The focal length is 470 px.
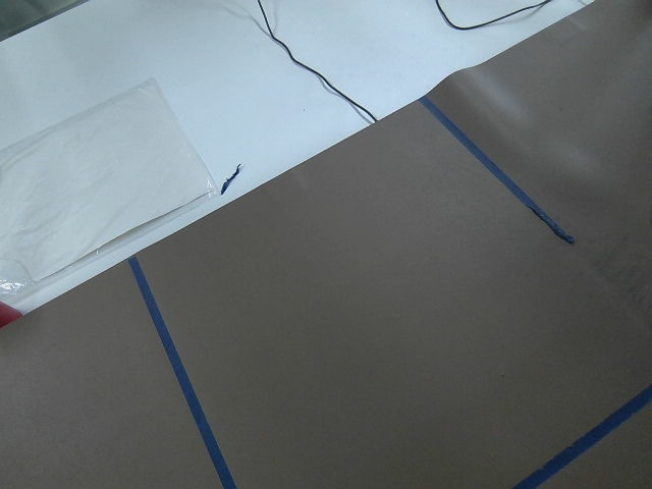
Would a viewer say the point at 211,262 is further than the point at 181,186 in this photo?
No

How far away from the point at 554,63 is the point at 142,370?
0.609 metres

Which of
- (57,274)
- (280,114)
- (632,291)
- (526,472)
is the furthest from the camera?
(280,114)

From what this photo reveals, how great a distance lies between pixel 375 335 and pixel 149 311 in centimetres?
24.1

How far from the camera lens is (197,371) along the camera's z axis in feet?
1.537

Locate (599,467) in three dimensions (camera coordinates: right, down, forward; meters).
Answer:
(0.227, 0.183, 0.391)

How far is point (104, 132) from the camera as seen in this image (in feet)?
2.555

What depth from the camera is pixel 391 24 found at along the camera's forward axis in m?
0.827

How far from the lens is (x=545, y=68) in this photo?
60.1cm

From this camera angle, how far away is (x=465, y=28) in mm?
803

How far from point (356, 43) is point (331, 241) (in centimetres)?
45.6

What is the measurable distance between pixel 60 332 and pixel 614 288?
0.568 metres

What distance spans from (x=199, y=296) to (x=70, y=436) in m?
0.177

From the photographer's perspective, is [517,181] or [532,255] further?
[517,181]

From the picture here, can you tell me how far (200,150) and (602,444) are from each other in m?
0.635

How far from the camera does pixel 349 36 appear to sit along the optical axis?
0.824 m

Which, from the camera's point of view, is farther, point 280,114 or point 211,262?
point 280,114

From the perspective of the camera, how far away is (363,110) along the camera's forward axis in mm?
744

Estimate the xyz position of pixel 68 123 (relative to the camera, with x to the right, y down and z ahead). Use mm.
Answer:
(-435, -208, 798)

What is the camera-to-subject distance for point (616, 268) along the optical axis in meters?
0.469

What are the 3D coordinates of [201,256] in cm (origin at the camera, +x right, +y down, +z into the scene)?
(-14.0, 1.0, 52.9)

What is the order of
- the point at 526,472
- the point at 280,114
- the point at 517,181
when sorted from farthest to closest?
the point at 280,114
the point at 517,181
the point at 526,472

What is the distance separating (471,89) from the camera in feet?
1.956
